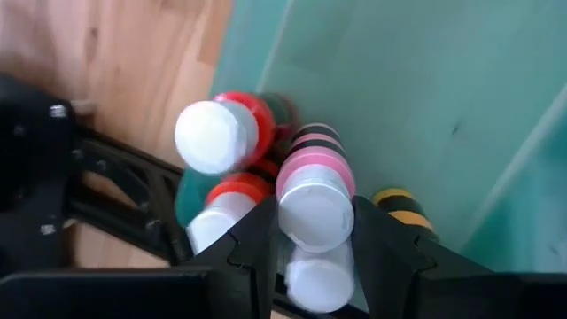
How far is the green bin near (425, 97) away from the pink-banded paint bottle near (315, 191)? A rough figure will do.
0.13 m
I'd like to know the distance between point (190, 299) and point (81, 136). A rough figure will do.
0.23 m
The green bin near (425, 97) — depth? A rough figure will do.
0.18 m
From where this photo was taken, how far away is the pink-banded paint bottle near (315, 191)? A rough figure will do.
0.10 m
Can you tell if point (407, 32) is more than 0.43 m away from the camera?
No
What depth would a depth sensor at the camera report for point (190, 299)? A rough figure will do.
0.04 m
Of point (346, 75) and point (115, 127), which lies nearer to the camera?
Point (346, 75)
